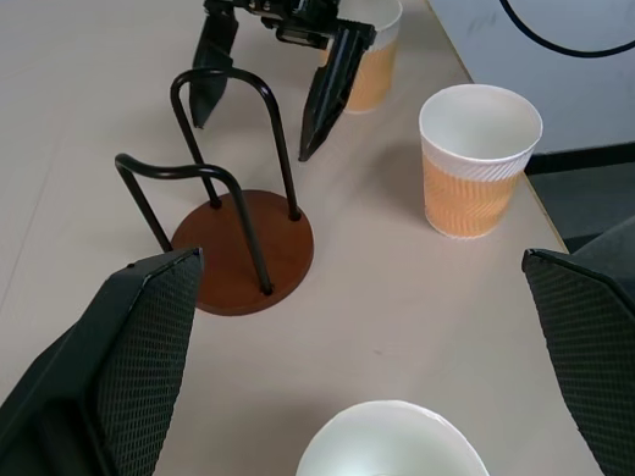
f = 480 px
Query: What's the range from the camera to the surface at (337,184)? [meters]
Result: around 0.38 m
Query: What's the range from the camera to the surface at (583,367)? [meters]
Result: around 0.08 m
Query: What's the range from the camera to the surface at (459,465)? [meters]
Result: around 0.19 m
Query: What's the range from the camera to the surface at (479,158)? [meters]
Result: around 0.32 m
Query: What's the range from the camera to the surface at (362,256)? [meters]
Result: around 0.34 m
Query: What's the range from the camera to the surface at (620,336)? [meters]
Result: around 0.07 m
